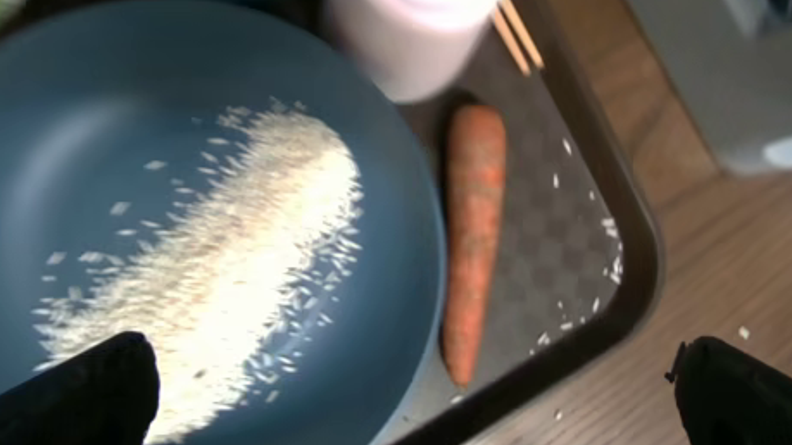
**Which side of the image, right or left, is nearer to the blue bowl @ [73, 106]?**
left

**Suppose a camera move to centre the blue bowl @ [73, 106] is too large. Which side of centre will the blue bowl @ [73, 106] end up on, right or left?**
right

